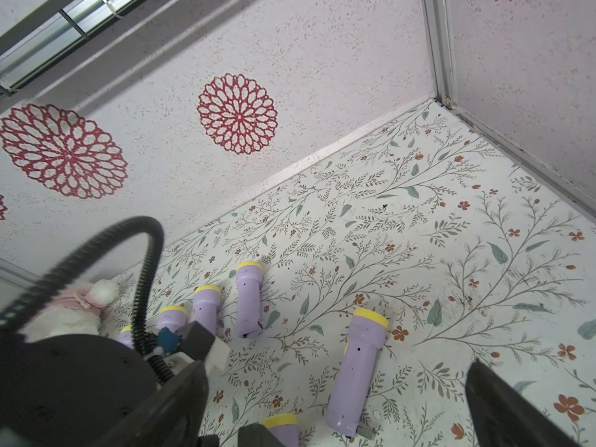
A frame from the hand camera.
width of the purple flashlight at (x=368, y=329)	4 centimetres
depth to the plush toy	56 centimetres
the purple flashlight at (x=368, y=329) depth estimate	31 centimetres
